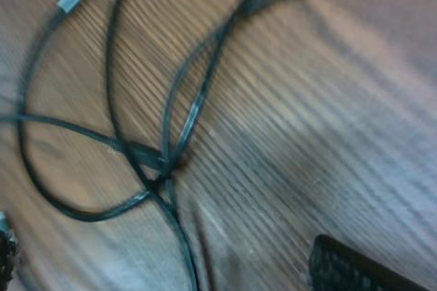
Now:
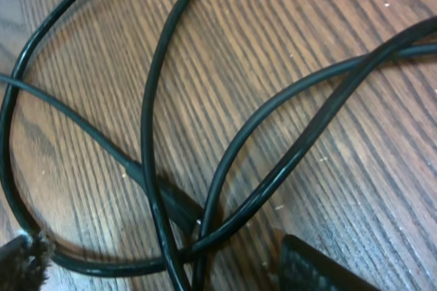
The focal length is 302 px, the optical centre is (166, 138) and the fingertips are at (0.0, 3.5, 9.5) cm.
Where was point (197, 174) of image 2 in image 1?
[156, 132]
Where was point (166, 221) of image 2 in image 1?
[137, 165]
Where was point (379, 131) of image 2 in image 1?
[259, 61]
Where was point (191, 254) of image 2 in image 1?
[160, 179]
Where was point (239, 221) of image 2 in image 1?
[184, 148]
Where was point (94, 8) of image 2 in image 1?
[56, 48]
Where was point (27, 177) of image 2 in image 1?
[52, 179]
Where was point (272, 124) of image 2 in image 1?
[191, 81]
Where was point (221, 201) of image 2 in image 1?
[172, 139]
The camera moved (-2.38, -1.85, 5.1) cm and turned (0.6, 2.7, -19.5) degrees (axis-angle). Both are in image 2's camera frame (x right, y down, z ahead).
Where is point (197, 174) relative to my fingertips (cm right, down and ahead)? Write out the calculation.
In image 1: (156, 132)
Lens distortion: small
With the camera's turn undone = (156, 132) rotated by (-0.6, -2.7, 19.5) degrees = (144, 130)
Disparity in x = 144 − 197 = -53 px
Pixels from centre = 144 − 166 = -22 px
Depth = (focal length × move right − pixels from centre × move ahead) ÷ disparity = (302 × (-2.38) − (-22) × 5.1) ÷ (-53) = (-718.76 − (-112.2)) ÷ (-53) = -606.56 ÷ (-53) = 11.4 cm
Right of the camera = (x − centre x) × depth ÷ focal length = (197 − 166) × 11.4 ÷ 302 = 1.2 cm
Down from the camera = (y − centre y) × depth ÷ focal length = (174 − 138) × 11.4 ÷ 302 = 1.4 cm
Offset = (right, down, depth) − fingertips = (1.2, 1.4, 11.4) − (0.0, 3.5, 9.5) = (1.2, -2.1, 1.9) cm
Between the fingers? no
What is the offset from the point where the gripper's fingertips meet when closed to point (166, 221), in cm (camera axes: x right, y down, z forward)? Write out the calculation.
In image 1: (137, 165)
Lens distortion: small
With the camera's turn undone = (137, 165) rotated by (-0.6, -2.7, 19.5) degrees = (115, 155)
Disparity in y = 155 − 221 = -66 px
Pixels from centre = 155 − 138 = 17 px
Depth = (focal length × move down − pixels from centre × move ahead) ÷ disparity = (302 × (-1.85) − 17 × 5.1) ÷ (-66) = (-558.7 − 86.7) ÷ (-66) = -645.4 ÷ (-66) = 9.8 cm
Right of the camera = (x − centre x) × depth ÷ focal length = (166 − 166) × 9.8 ÷ 302 = 0.0 cm
Down from the camera = (y − centre y) × depth ÷ focal length = (221 − 138) × 9.8 ÷ 302 = 2.7 cm
Offset = (right, down, depth) − fingertips = (0.0, 2.7, 9.8) − (0.0, 3.5, 9.5) = (0.0, -0.8, 0.3) cm
Between the fingers? maybe
